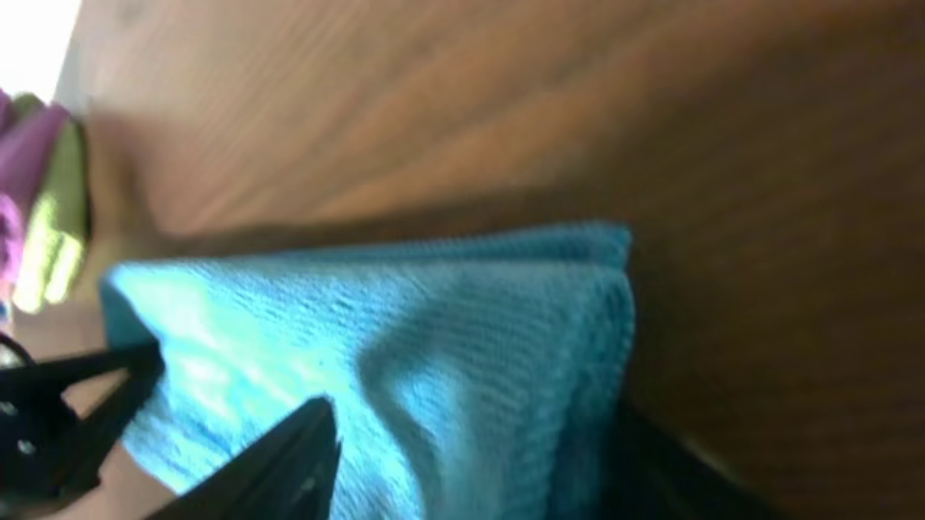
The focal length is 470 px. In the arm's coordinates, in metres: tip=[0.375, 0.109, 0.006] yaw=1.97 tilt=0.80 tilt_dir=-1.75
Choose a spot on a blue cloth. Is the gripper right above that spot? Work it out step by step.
Blue cloth: pixel (457, 338)
Spot straight below the gripper: (457, 430)
Offset right in the picture ≈ -0.002 m
Offset up in the picture ≈ 0.018 m
Picture right, in the arm's axes = (cos(yaw), sin(yaw)) = (cos(1.97), sin(1.97)) = (-0.389, 0.921)
Picture up, in the arm's axes = (-sin(yaw), cos(yaw)) = (-0.921, -0.389)
Move = offset right * picture right + offset up * picture up = -0.002 * (-0.389, 0.921) + 0.018 * (-0.921, -0.389) = (-0.016, -0.009) m
Target = tip + move = (0.375, 0.109) + (-0.016, -0.009) = (0.359, 0.100) m
Distance to move = sqrt((-0.016)^2 + (-0.009)^2) = 0.018 m
Lined up (within 0.02 m)? 0.018 < 0.02, so yes
